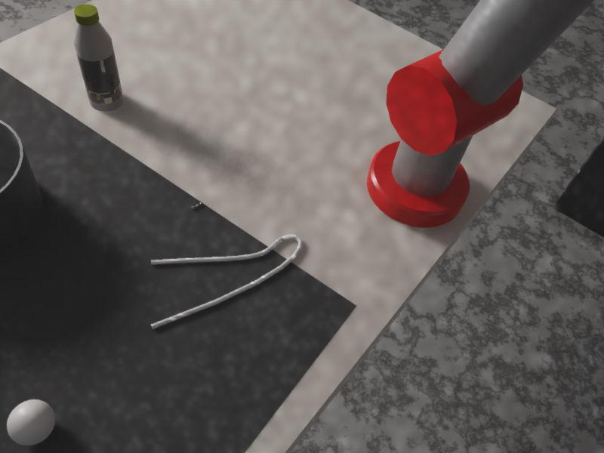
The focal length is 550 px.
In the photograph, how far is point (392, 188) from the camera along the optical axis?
76.1cm

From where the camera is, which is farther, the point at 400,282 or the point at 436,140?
the point at 400,282

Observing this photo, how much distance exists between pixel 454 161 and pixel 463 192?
7.5 cm

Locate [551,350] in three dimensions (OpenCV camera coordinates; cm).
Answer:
(77.0, 38.3, 170.0)

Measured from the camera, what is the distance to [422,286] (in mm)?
1793

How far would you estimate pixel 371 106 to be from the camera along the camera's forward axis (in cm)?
91.2

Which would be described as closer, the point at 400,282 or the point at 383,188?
the point at 400,282

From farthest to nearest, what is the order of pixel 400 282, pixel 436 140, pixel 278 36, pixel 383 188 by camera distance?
pixel 278 36 → pixel 383 188 → pixel 400 282 → pixel 436 140

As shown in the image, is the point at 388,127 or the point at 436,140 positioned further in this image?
the point at 388,127

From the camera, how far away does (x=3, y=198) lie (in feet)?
2.05

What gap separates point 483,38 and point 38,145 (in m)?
0.61

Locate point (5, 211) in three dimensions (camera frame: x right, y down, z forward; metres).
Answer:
(-0.343, -0.017, 0.638)

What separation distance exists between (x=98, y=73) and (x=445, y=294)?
1324 millimetres

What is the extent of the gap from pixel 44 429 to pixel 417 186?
1.712 feet

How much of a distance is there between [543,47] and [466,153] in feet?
1.09

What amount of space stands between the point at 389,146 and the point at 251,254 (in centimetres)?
26.7

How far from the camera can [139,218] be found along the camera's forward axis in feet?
2.40

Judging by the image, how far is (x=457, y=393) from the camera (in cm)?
158.6

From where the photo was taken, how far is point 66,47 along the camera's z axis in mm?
925

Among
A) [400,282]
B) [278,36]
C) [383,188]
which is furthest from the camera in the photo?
[278,36]

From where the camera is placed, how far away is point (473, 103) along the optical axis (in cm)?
61.2

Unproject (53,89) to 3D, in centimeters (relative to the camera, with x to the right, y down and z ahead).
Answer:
(-38.7, -21.4, 86.1)

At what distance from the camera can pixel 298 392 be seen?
0.61m
